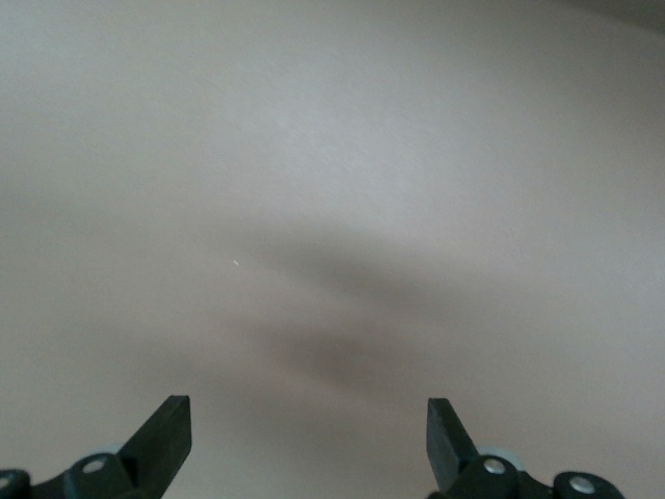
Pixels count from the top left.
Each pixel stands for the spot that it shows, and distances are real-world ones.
| straight-line distance pixel x=530, y=313 to pixel x=53, y=200 | 45.5 centimetres |
| distance from camera to pixel x=269, y=178 | 36.2 centimetres |
| distance from camera to pixel x=277, y=320 | 37.9 centimetres |
| depth reading for pixel x=530, y=313 | 36.6 centimetres |
| pixel x=117, y=247 z-depth | 37.8 centimetres |
| camera depth of pixel x=97, y=396 | 39.9 centimetres |
| pixel x=594, y=375 camera range | 37.1 centimetres |
| pixel x=53, y=200 camera distance | 37.5 centimetres |
